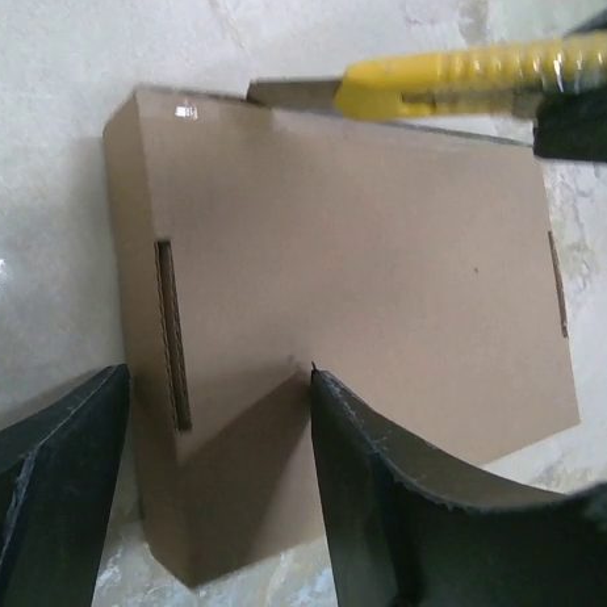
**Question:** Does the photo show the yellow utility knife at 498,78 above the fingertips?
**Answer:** yes

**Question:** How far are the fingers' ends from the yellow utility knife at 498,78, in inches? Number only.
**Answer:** 4.1

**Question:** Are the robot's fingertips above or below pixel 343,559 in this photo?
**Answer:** above

